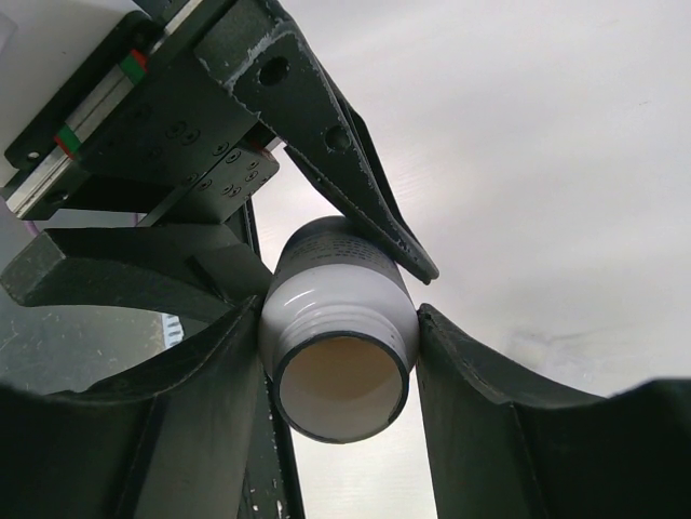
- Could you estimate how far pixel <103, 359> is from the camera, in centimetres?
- Close to 53.3 cm.
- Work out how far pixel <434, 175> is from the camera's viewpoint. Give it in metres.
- Depth: 0.428 m.
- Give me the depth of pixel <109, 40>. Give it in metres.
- Somewhere near 0.095 m.
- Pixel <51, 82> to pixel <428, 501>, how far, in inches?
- Roughly 16.5 in.
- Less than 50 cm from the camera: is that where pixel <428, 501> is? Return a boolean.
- true
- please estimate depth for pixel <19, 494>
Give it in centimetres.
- Estimated at 4.3 cm.
